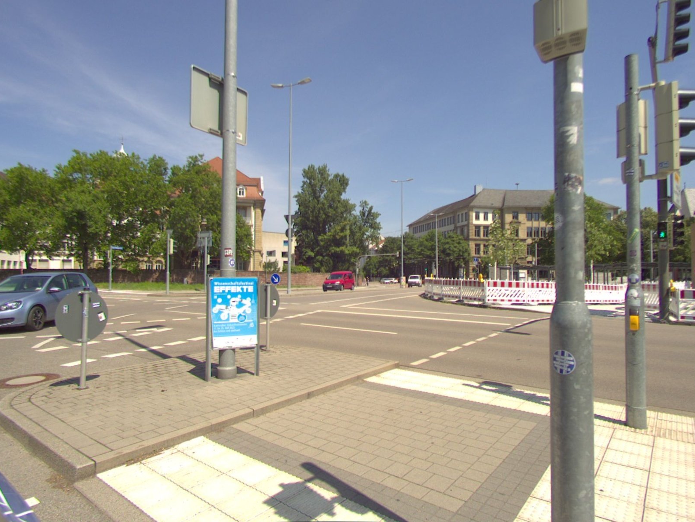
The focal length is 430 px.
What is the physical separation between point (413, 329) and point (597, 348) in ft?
13.2

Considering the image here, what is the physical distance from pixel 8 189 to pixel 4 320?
6287cm

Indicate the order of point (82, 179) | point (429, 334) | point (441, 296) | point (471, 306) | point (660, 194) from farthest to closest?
point (82, 179) → point (441, 296) → point (471, 306) → point (660, 194) → point (429, 334)

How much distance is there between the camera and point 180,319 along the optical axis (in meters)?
13.5

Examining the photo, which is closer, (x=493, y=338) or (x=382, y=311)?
(x=493, y=338)

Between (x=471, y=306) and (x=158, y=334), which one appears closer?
(x=158, y=334)

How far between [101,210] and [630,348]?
52.0m

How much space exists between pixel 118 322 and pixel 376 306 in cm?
981

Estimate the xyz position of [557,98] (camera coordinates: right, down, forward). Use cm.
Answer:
(87, -65, 182)

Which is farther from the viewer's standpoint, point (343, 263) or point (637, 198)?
point (343, 263)

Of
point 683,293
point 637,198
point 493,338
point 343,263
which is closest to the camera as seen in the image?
point 637,198

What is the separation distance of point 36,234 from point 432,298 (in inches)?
2273

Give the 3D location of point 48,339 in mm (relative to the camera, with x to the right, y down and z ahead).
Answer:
(-6679, 1717, 9470)

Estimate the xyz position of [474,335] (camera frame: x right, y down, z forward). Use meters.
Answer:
(2.93, 1.66, 10.11)

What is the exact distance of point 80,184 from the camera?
2270 inches

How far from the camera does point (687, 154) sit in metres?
4.05

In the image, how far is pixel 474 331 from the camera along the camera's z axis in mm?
10595

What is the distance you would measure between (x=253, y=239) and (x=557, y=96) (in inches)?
3136

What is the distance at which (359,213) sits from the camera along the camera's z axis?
79082mm

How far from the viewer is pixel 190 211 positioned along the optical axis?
57.9 metres

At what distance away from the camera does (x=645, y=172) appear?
4.21 m

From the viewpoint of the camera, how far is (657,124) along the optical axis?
4.13 metres

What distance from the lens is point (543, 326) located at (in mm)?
11537
